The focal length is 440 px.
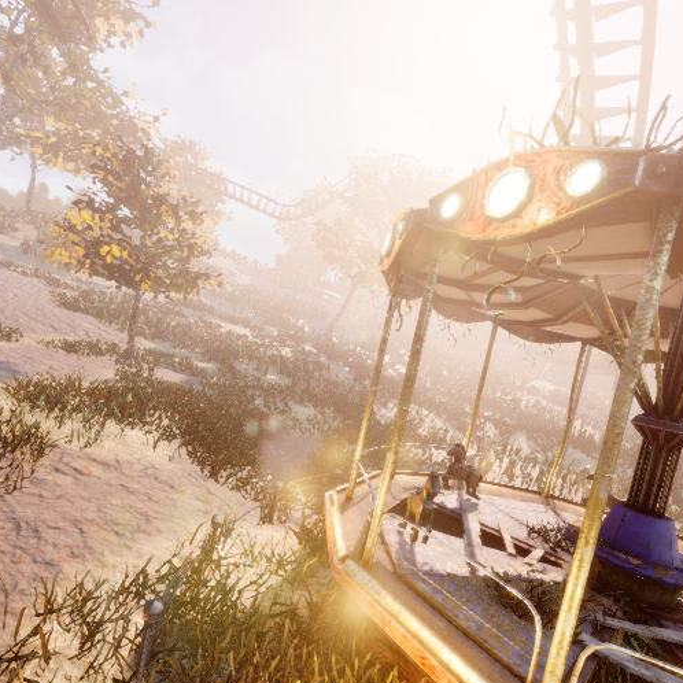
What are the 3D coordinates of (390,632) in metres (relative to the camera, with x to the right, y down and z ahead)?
(0.40, 2.42, 3.48)

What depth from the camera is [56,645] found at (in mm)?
3454

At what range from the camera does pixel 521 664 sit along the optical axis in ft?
11.2

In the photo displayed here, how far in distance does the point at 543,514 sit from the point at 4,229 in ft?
143

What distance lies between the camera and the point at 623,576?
5.18m

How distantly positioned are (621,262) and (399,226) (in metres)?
2.07

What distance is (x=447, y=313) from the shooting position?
8633mm

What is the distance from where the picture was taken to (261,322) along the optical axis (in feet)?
122

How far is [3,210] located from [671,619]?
5027cm

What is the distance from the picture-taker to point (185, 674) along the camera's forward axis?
11.9 feet

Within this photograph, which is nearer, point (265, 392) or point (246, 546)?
point (246, 546)

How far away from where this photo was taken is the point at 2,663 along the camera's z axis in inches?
112

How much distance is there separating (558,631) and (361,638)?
94.2 inches

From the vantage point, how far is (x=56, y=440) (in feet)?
20.5

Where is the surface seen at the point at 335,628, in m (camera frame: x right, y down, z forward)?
(-0.08, 3.44, 5.01)

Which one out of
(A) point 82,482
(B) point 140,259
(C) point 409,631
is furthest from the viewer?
(B) point 140,259

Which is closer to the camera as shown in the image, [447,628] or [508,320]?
[447,628]

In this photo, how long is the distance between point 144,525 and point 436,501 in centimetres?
472

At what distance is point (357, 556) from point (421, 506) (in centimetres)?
97

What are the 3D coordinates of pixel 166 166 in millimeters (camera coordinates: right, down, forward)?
(-6105, -6024, 15495)

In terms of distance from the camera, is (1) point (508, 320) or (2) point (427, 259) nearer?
(2) point (427, 259)

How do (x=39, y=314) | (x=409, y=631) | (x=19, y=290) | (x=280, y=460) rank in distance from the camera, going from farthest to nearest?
(x=19, y=290)
(x=39, y=314)
(x=280, y=460)
(x=409, y=631)

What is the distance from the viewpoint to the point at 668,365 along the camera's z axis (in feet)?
18.5
